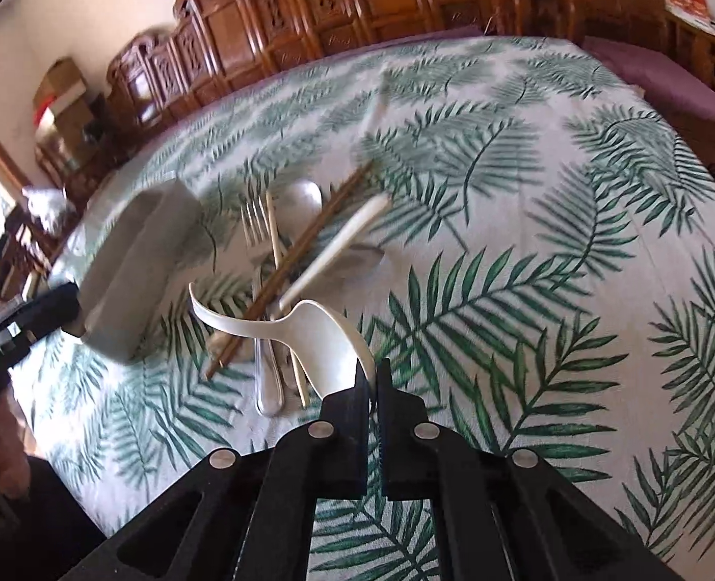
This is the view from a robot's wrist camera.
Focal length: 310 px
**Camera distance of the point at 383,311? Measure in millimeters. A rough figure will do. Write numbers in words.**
one hundred eighty millimetres

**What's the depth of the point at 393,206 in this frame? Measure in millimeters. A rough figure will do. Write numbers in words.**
two hundred twenty-five millimetres

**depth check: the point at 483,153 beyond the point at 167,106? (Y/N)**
N

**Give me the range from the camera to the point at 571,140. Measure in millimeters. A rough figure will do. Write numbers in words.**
two hundred six millimetres

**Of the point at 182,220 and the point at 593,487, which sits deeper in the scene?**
the point at 182,220

